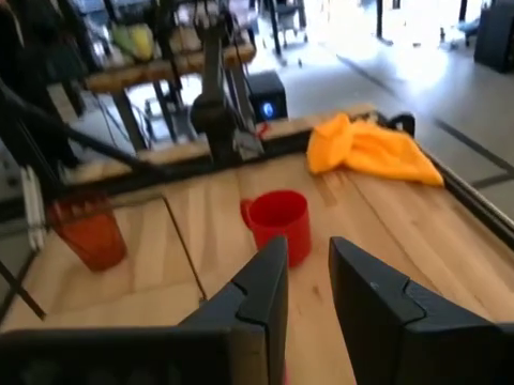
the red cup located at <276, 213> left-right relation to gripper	left
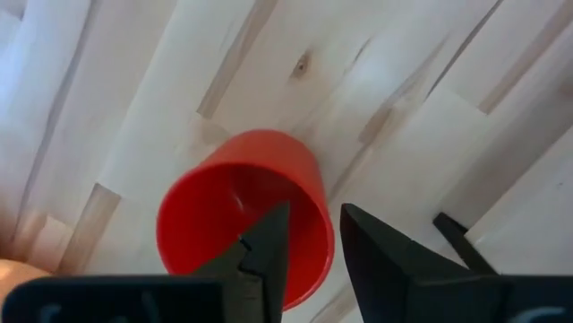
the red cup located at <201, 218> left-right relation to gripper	left
